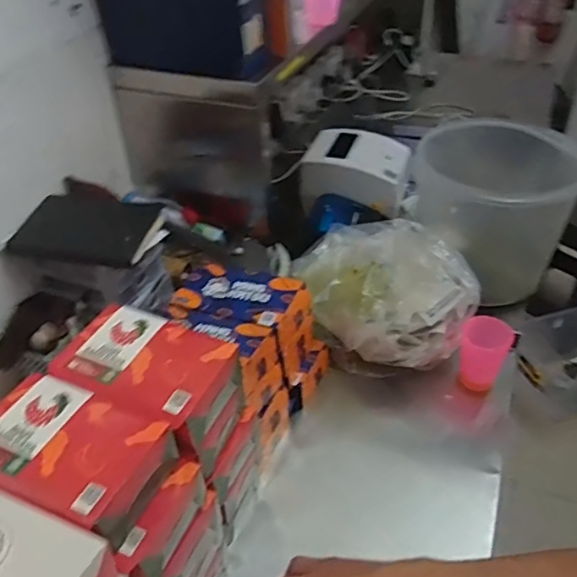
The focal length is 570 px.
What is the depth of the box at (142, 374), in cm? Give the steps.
Edge pixels: (75, 337), (217, 393)
True size ≈ 17.3 cm
Apparent size = √((217 - 75)² + (393 - 337)²) = 153 px
Depth = focal length · true size / apparent size = 570 · 17.3 / 153 = 64.5 cm
